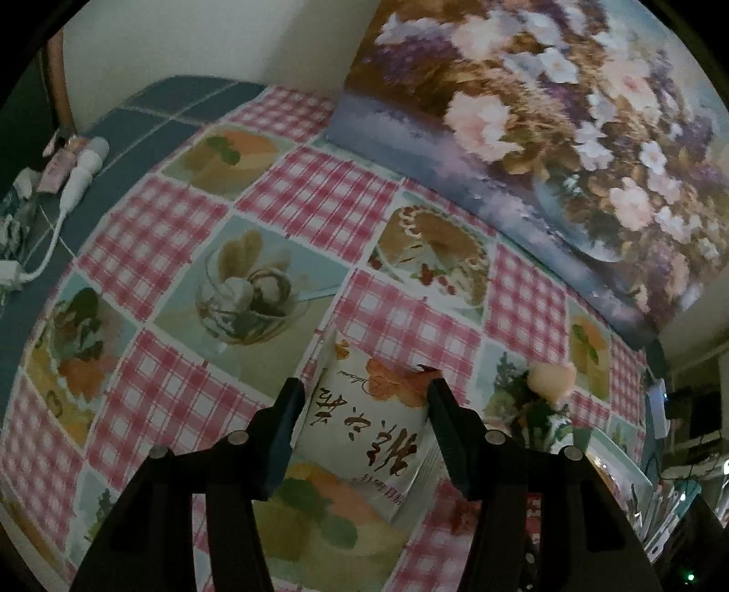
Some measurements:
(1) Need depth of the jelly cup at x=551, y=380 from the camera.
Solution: It's 7.8 inches away.
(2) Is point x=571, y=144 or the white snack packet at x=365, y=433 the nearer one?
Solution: The white snack packet at x=365, y=433 is the nearer one.
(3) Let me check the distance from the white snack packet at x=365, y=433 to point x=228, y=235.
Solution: It comes to 7.4 inches.
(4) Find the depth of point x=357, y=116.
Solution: Depth: 9.9 inches.
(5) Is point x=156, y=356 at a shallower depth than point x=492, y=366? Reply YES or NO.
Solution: YES.
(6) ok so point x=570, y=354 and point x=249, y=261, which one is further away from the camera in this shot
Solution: Point x=570, y=354 is further away.
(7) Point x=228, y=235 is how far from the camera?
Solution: 8.1 inches from the camera.
